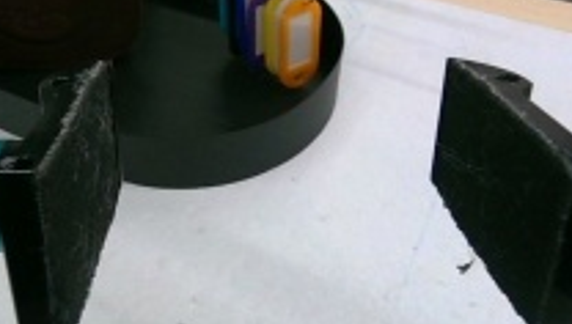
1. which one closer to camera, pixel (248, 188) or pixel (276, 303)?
Pixel (276, 303), it seems.
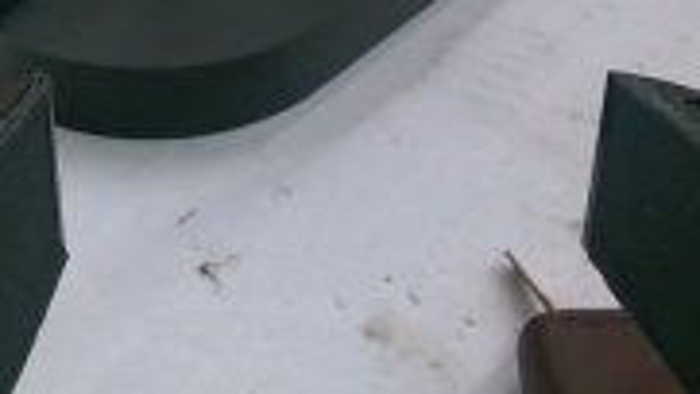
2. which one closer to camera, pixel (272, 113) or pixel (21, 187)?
Pixel (21, 187), it seems.
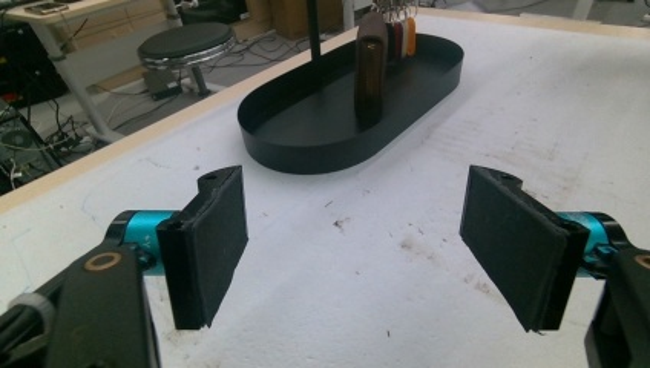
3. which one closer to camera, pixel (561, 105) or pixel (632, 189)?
Pixel (632, 189), it seems.
